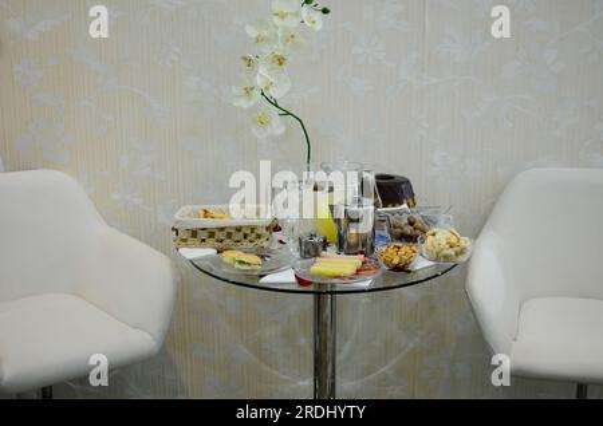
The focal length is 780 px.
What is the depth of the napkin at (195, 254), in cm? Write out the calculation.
Edge pixels: (178, 252), (217, 252)
Real span ≈ 10.7 cm
Span in the image = 217 − 178 = 39 px
Distance = focal length × real span ÷ span in the image = 780 × 10.7 ÷ 39 = 214.0 cm
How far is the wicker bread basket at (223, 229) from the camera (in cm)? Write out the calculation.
Edge pixels: (171, 227), (275, 227)
Real span ≈ 29.5 cm
Span in the image = 275 − 171 = 104 px
Distance = focal length × real span ÷ span in the image = 780 × 29.5 ÷ 104 = 221.2 cm
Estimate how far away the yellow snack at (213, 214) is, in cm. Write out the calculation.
Edge pixels: (200, 213), (229, 215)
Real span ≈ 8.7 cm
Span in the image = √((229 − 200)² + (215 − 213)²) = 29 px
Distance = focal length × real span ÷ span in the image = 780 × 8.7 ÷ 29 = 234.0 cm
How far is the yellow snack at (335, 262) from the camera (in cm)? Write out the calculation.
Edge pixels: (316, 259), (362, 263)
Real span ≈ 11.8 cm
Span in the image = √((362 − 316)² + (263 − 259)²) = 46 px
Distance = focal length × real span ÷ span in the image = 780 × 11.8 ÷ 46 = 200.1 cm
